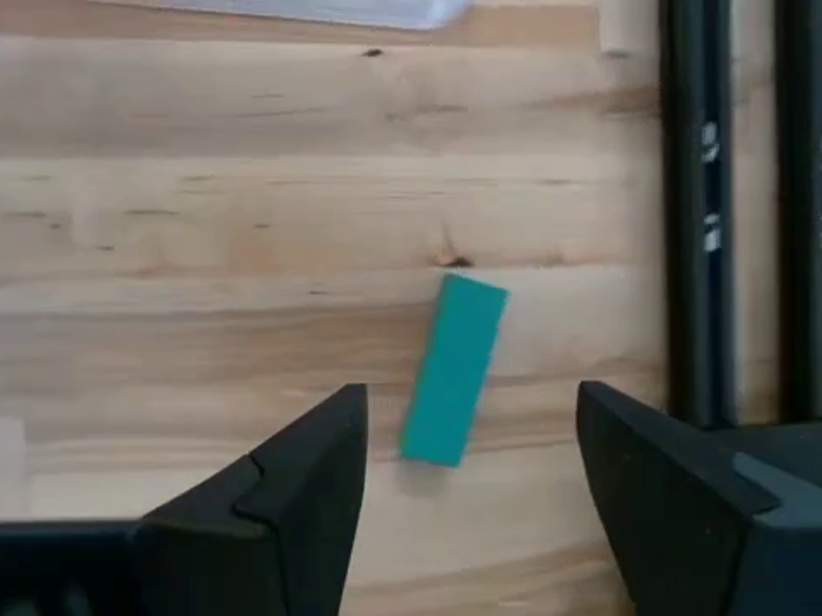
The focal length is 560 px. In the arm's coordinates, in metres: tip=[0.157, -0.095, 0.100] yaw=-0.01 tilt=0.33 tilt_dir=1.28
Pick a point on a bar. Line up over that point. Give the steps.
Bar: pixel (452, 370)
Going straight down, the gripper lands at: (430, 344)
Gap right in the image ≈ 0.008 m
Gap up in the image ≈ -0.010 m
Image right, in the arm's axes = (cos(yaw), sin(yaw)) = (cos(-0.01), sin(-0.01)) = (1.000, -0.010)
Image up, in the arm's axes = (-sin(yaw), cos(yaw)) = (0.010, 1.000)
Move = gap right * image right + gap up * image up = 0.008 * (1.000, -0.010) + (-0.010) * (0.010, 1.000) = (0.008, -0.010) m
New position = tip + move = (0.157, -0.095) + (0.008, -0.010) = (0.165, -0.105) m
Distance to move = sqrt(0.008^2 + (-0.010)^2) = 0.013 m
Lined up before moving (within 0.02 m)? 0.013 < 0.02, so yes
